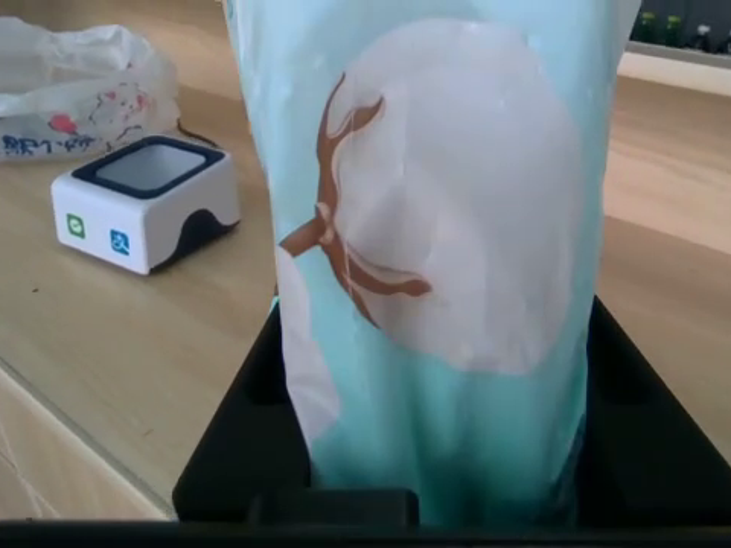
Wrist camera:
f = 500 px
(1) Figure out whether point 687,197 or point 206,37 is nearer the camera.
A) point 206,37 B) point 687,197
Solution: B
(2) Which of point 163,89 and point 67,194 is at the greater distance from the camera?
A) point 163,89 B) point 67,194
Solution: A
(3) please estimate depth for point 207,253
A) 1053 millimeters B) 673 millimeters C) 430 millimeters
Solution: C
(4) Could you estimate how far point 236,268 is from the camera?
A) 413 millimeters B) 261 millimeters
Solution: A
(5) How much distance separates the camera from point 15,244?
A) 238 millimeters B) 419 millimeters C) 135 millimeters
Solution: B
